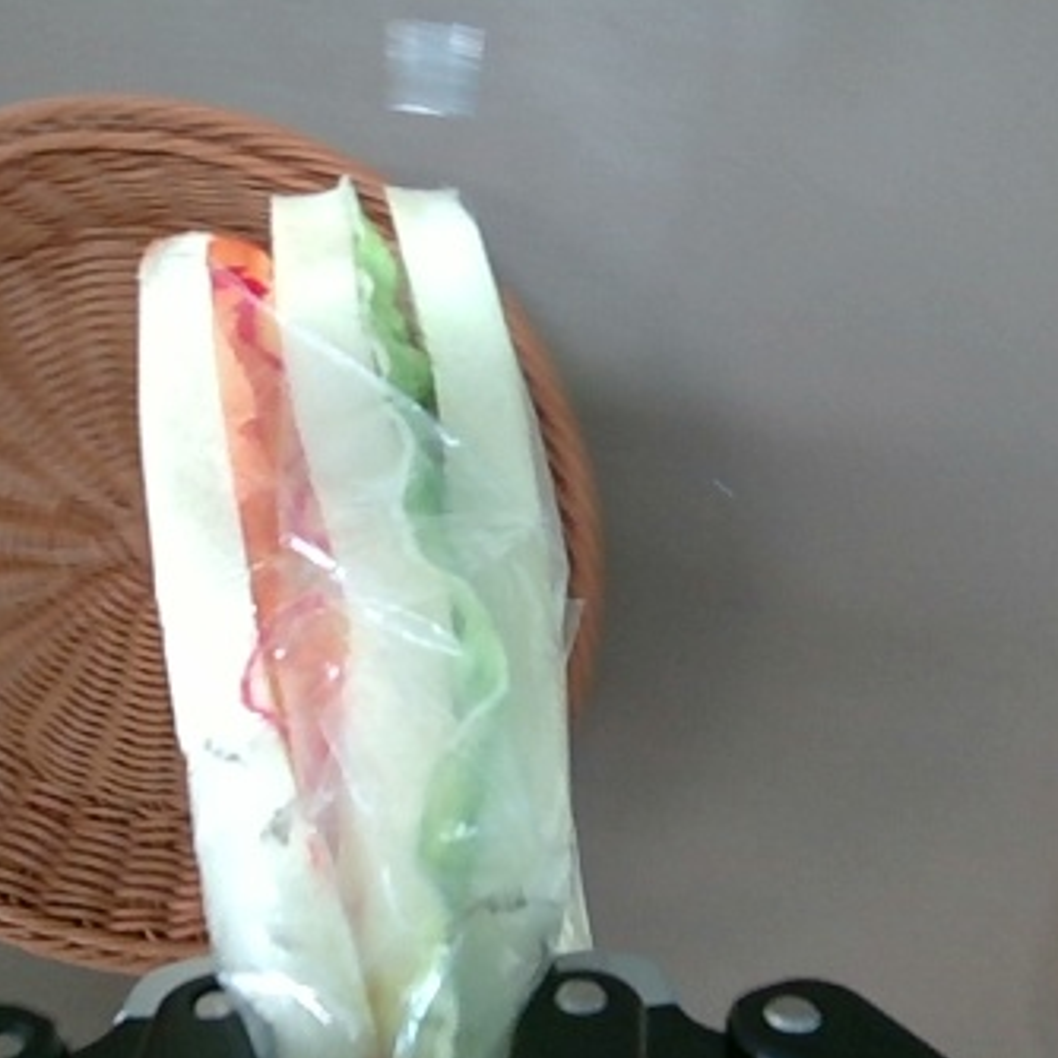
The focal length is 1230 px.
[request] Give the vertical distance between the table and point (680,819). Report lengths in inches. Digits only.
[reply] 0.0
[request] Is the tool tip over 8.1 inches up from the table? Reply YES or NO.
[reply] YES
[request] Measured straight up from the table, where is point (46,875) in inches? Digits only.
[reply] 1.6
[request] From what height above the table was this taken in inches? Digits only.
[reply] 17.1
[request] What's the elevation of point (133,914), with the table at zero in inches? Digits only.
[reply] 1.9
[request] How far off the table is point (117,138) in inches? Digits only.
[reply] 2.4
